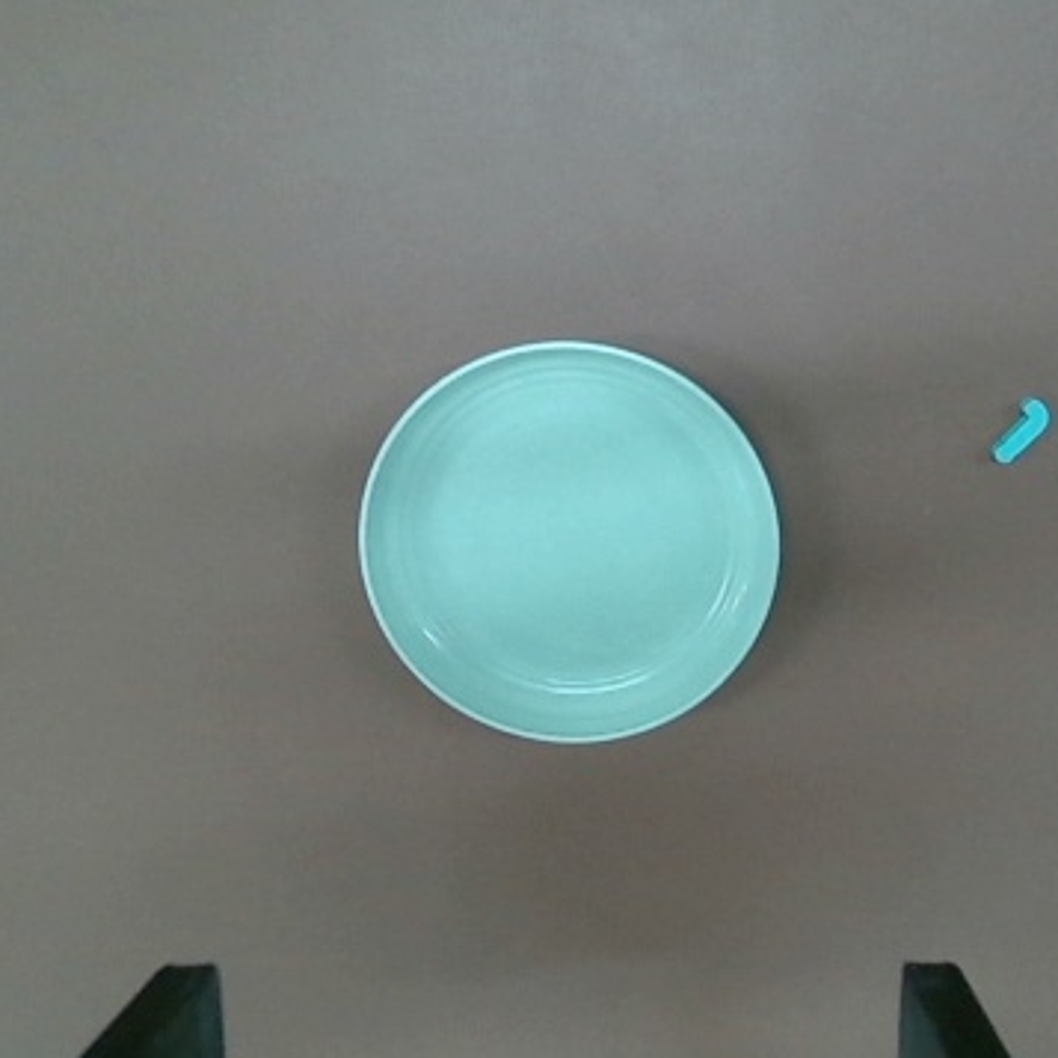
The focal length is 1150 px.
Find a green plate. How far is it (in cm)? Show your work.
Pixel: (573, 520)
Edges: (360, 540), (777, 540)
Span in the image = 777 - 360 = 417 px
True span ≈ 19.7 cm
Depth = focal length · true span / span in the image = 1150 · 19.7 / 417 = 54.3 cm
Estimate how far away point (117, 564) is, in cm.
57.3
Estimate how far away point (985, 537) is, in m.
0.56
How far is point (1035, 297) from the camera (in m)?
0.53
